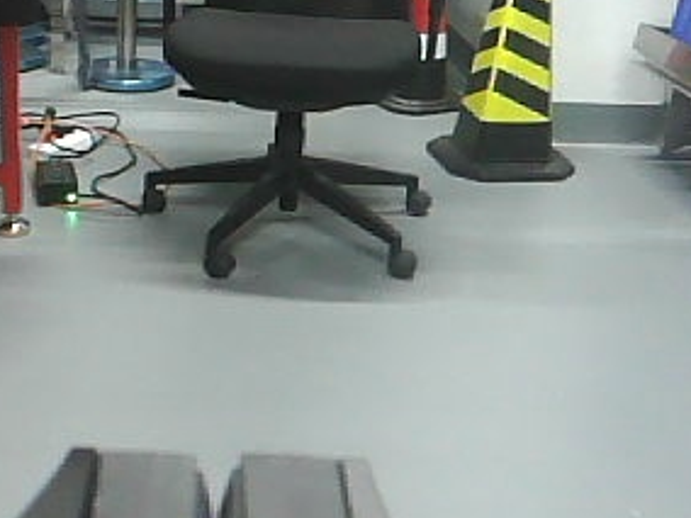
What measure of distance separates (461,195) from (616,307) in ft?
2.02

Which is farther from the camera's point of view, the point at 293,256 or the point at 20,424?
the point at 293,256

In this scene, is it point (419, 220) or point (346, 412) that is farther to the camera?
point (419, 220)

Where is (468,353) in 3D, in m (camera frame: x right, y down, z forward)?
(0.211, 0.165, 2.144)

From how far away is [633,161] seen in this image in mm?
3250

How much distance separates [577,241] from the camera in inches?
105.89

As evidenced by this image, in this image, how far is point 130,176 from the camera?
279.8 cm

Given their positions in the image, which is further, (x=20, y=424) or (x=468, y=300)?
(x=468, y=300)

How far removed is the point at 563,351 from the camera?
219.4cm

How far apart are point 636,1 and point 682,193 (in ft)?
1.77

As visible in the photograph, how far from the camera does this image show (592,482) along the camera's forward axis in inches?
71.11

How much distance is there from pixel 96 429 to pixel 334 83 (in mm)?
793

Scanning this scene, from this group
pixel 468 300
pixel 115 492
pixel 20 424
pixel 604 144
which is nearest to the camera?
pixel 115 492

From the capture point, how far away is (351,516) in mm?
111

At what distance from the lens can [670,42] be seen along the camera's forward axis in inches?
118.25

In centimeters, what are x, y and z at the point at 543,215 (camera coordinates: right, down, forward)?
(44.4, -10.0, 282.1)

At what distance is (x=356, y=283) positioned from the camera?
2376mm

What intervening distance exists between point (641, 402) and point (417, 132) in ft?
4.76

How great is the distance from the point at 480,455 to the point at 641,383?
16.26 inches

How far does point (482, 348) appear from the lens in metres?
2.17

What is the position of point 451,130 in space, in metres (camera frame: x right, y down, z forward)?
(0.288, -0.359, 3.416)

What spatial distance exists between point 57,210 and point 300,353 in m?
0.79

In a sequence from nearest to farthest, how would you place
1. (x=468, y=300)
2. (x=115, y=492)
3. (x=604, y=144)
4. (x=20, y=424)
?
(x=115, y=492)
(x=20, y=424)
(x=468, y=300)
(x=604, y=144)
